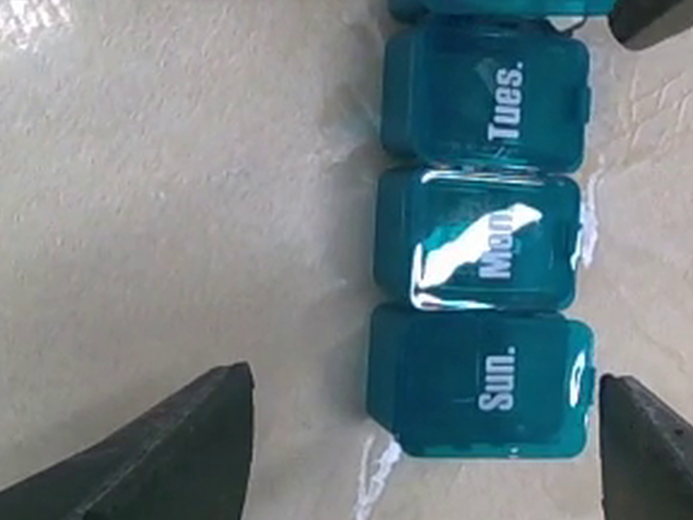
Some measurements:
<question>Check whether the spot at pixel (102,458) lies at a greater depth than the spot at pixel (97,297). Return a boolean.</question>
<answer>false</answer>
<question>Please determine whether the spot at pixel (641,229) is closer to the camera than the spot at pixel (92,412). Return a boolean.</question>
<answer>false</answer>
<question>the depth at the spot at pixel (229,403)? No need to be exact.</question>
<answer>0.14 m</answer>
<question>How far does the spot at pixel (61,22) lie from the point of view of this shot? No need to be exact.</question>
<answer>0.18 m</answer>
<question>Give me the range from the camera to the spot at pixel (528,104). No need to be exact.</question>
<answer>0.19 m</answer>
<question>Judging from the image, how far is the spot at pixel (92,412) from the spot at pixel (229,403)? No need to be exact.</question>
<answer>0.06 m</answer>
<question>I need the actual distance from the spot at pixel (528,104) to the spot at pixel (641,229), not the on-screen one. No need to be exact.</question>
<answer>0.06 m</answer>
